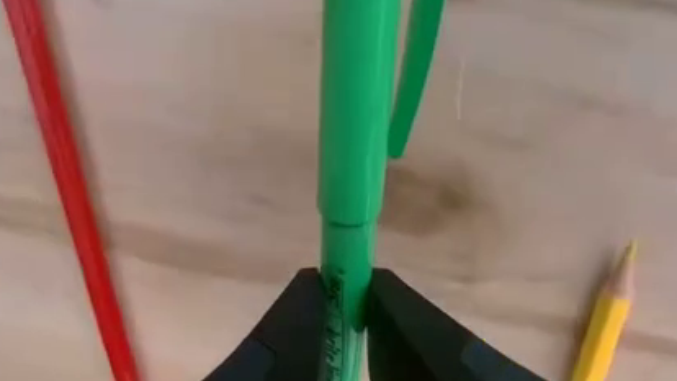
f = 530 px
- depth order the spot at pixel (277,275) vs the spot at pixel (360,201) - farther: spot at pixel (277,275)
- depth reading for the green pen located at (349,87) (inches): 3.2
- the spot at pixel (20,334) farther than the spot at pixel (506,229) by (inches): 0.9
